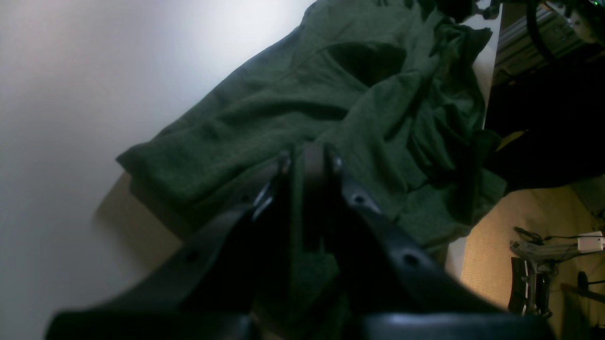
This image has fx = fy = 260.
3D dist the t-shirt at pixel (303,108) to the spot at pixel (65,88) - 13 centimeters.
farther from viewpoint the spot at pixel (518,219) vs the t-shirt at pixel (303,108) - The spot at pixel (518,219).
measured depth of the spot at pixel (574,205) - 232 centimeters.
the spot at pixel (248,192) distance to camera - 9 centimeters.
